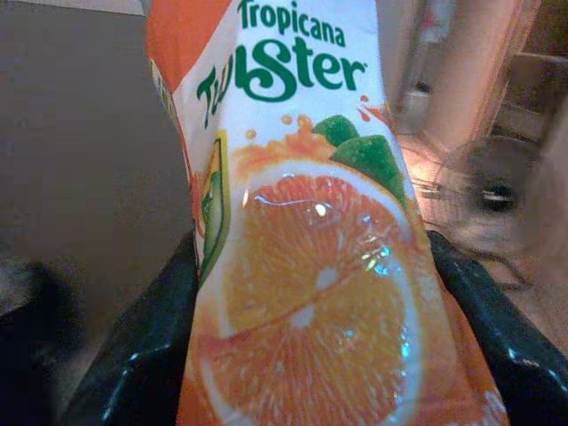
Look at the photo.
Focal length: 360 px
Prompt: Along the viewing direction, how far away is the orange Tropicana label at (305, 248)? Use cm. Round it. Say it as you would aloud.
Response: six centimetres

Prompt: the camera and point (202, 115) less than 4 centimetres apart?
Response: nope

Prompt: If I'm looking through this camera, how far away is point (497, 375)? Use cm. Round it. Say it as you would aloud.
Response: six centimetres

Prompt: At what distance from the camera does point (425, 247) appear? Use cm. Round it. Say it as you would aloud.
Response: six centimetres

